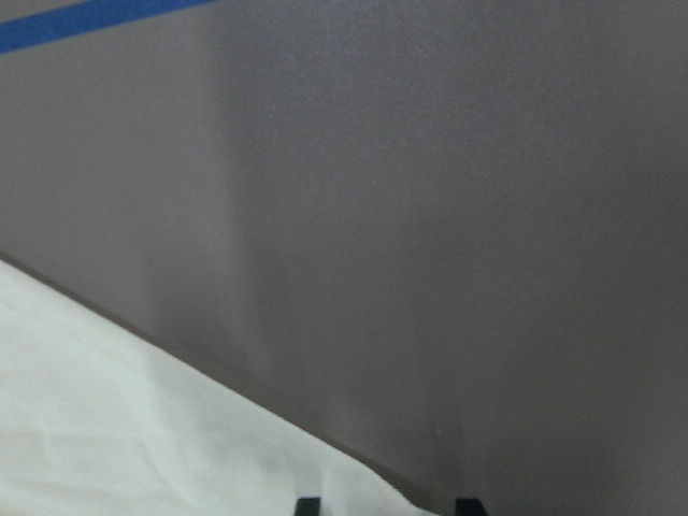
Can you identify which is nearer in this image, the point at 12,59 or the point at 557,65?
the point at 557,65

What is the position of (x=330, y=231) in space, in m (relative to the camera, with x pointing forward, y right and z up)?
(0.158, -0.005, 0.008)

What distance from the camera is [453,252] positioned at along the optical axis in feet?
0.504

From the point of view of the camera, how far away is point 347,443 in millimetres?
161

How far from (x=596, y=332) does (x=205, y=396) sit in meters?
0.125

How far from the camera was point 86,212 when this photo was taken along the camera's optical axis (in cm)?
16.7

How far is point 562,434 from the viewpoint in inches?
6.02

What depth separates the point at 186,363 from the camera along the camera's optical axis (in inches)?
6.51

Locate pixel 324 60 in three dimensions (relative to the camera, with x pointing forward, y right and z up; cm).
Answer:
(15.5, -0.7, 6.1)

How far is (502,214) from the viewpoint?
0.151 metres

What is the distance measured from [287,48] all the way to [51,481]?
0.545 feet

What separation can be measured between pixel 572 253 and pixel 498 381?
0.045 m

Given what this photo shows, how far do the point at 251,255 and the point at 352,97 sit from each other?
0.195ft

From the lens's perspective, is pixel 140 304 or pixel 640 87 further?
pixel 140 304

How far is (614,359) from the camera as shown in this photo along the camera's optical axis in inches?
5.91

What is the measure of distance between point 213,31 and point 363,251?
85 millimetres

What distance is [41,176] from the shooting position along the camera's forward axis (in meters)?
0.169

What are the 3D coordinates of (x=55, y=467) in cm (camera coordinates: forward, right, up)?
(17.1, -10.0, -7.3)

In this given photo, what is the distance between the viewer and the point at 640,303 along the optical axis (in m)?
0.148
